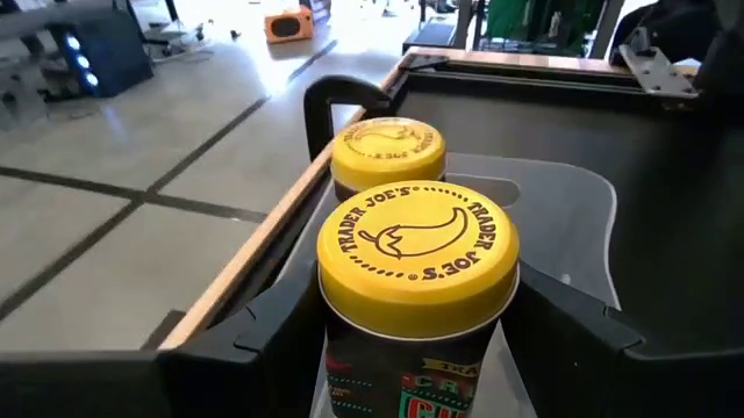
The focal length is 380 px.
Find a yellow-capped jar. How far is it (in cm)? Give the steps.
Position in the image: (388, 149)
Endpoints: (331, 165), (443, 141)
Apparent size = sqrt((443 - 331)^2 + (165 - 141)^2) = 115 px
Actual size ≈ 4.7 cm
Depth = focal length * actual size / apparent size = 380 * 4.7 / 115 = 15.5 cm
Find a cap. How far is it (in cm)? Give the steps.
Position in the image: (420, 239)
Endpoints: (319, 260), (516, 260)
Apparent size = 516 - 319 = 197 px
Actual size ≈ 4.4 cm
Depth = focal length * actual size / apparent size = 380 * 4.4 / 197 = 8.5 cm
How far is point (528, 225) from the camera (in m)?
0.214
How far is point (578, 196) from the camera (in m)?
0.194
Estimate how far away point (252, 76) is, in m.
2.827
